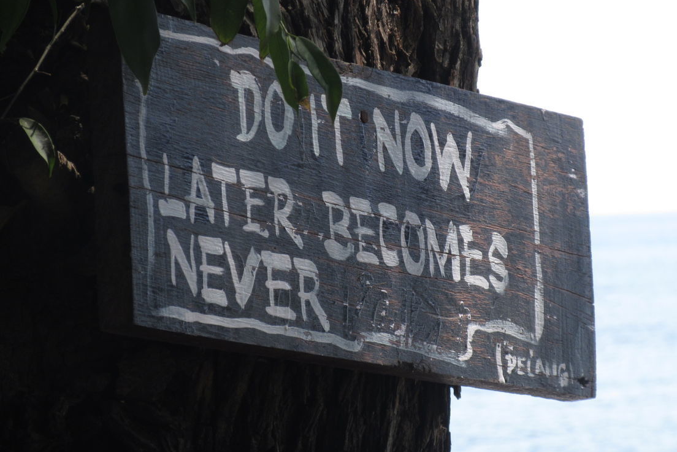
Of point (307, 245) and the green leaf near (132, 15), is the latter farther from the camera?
nope
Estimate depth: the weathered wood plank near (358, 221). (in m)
1.80
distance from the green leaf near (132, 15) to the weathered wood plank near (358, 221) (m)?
0.44
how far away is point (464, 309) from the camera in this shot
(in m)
1.88
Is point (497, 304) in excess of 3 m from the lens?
nope
